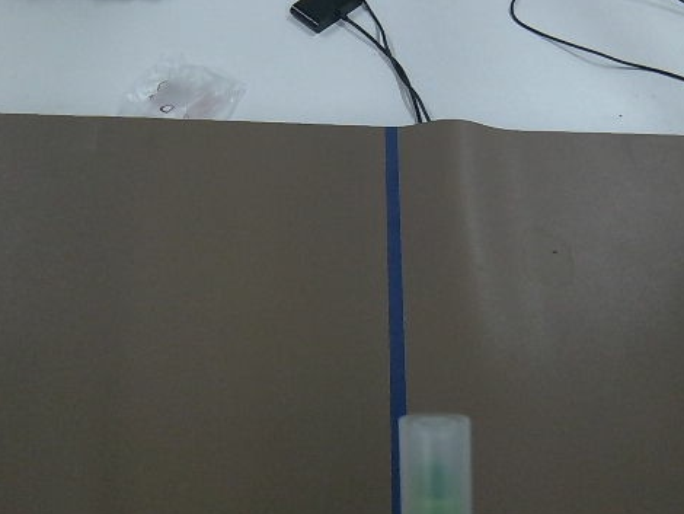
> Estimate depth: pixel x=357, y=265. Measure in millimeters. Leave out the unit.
484
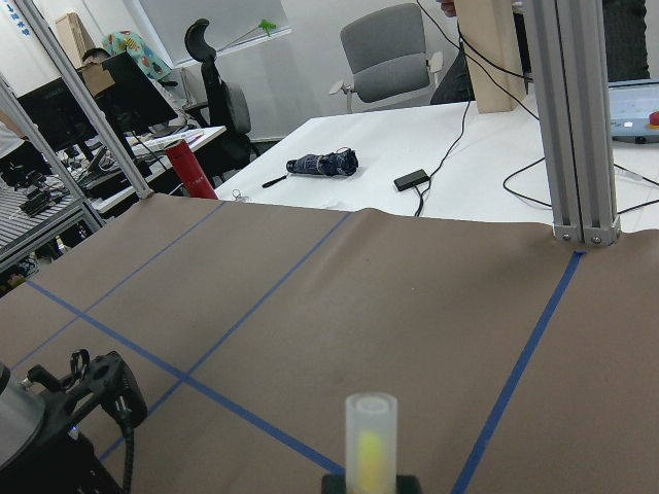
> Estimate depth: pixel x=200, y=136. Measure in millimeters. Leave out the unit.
2189
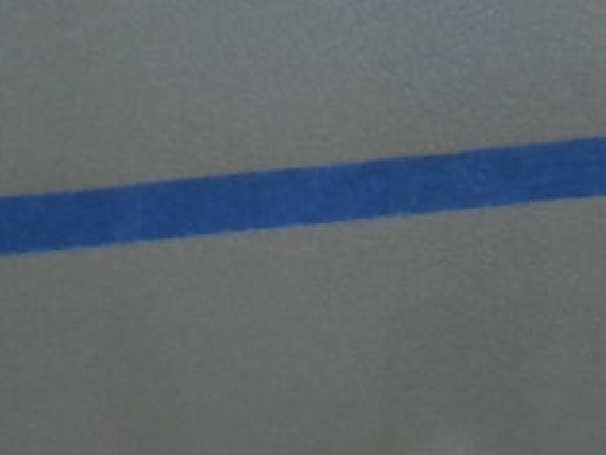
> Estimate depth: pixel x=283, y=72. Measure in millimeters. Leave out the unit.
154
